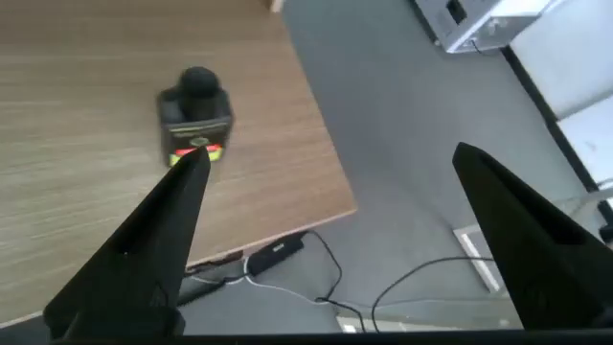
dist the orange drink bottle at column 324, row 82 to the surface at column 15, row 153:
No orange drink bottle in this image.
the surface at column 510, row 61/the surface at column 65, row 267 farther from lens:
The surface at column 510, row 61.
depth at the floor at column 431, row 115:
1.7 m.
the dark bottle at column 192, row 116 distance from the surface at column 525, row 37:
2.7 m.
